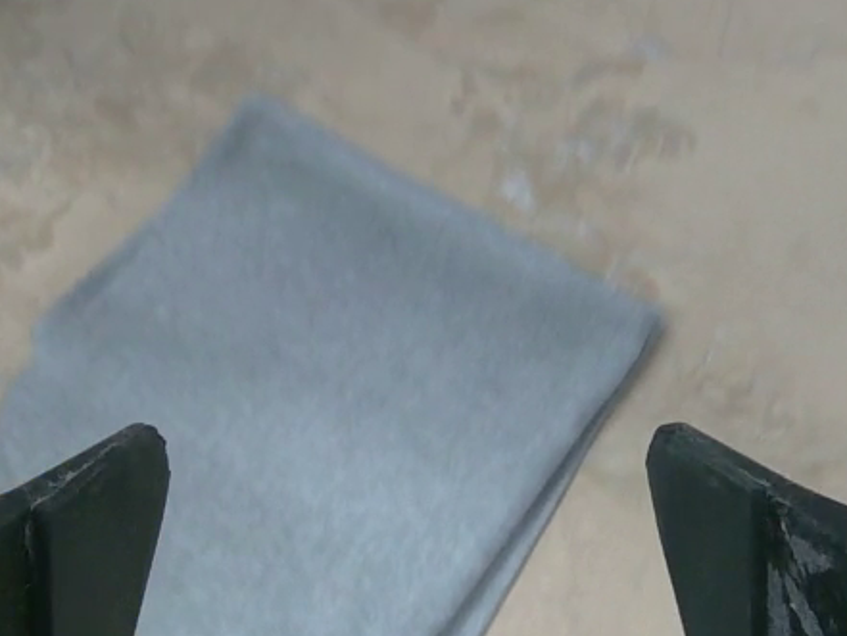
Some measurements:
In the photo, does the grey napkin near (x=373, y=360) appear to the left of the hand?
yes
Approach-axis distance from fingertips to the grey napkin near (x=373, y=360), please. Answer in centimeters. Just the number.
16.5
